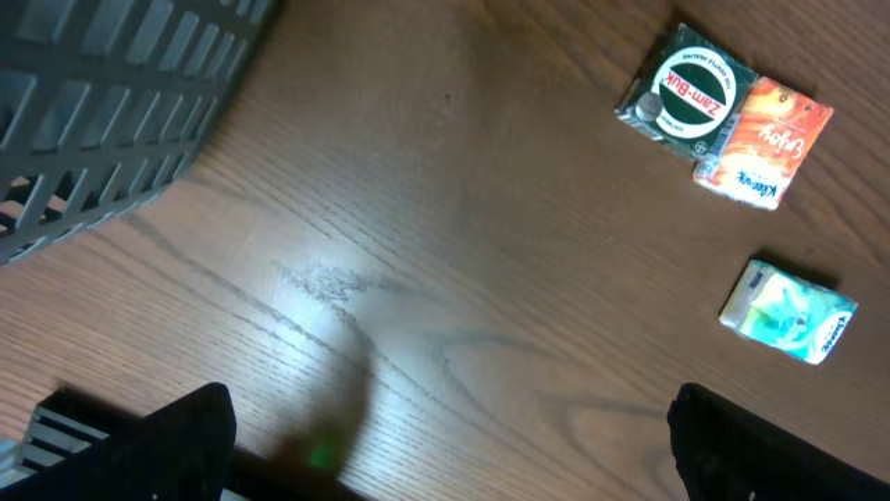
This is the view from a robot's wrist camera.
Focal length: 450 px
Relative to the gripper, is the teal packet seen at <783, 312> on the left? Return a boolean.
False
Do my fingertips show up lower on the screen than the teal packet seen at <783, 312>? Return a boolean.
True.
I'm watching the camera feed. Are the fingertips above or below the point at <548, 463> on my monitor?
Above.
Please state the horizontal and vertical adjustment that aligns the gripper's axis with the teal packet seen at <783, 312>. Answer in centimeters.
Right by 23.8 centimeters; down by 10.6 centimeters.
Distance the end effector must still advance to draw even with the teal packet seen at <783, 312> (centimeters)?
Approx. 19.6 centimeters.
